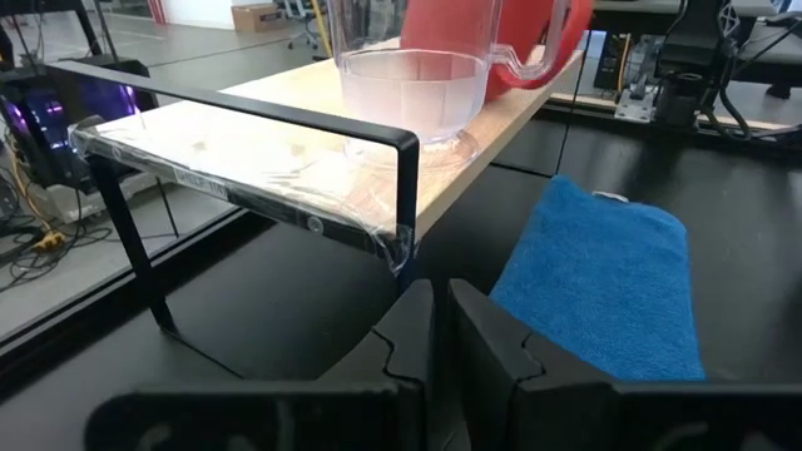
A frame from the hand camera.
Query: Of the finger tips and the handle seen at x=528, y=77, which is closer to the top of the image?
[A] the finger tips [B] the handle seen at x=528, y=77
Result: B
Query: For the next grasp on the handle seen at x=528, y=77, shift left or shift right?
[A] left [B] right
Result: B
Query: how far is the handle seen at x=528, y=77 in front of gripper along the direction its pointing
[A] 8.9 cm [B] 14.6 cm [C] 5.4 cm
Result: A
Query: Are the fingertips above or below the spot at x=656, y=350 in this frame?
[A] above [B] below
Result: A
